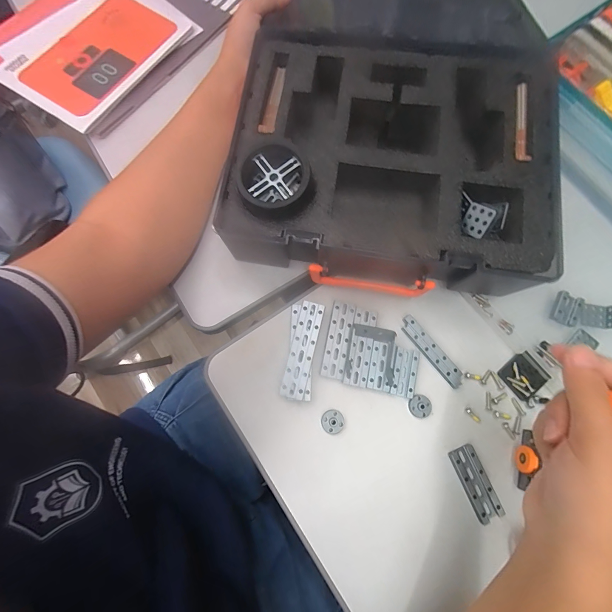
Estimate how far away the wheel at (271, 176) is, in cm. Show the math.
Edge pixels: (236, 181), (313, 182)
Real size ≈ 6.7 cm
Size in the image = √((313 - 236)² + (182 - 181)²) = 77 px
Focal length ≈ 300 px
Depth = focal length × real size / size in the image = 300 × 6.7 / 77 = 26.1 cm
